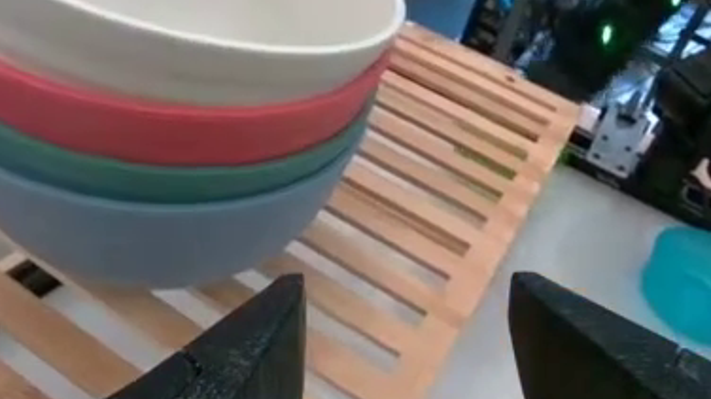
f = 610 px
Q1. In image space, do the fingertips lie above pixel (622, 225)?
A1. No

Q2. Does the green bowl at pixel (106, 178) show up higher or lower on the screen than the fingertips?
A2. Higher

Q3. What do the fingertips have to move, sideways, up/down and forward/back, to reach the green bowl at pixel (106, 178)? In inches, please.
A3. Left 3.0 inches, then up 0.1 inches, then forward 2.3 inches

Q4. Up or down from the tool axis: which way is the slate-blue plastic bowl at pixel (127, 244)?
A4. Down

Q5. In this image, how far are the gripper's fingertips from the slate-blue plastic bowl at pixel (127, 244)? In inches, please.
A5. 4.4 inches

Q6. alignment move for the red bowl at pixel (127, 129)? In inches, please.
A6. Left 2.7 inches, then up 0.7 inches

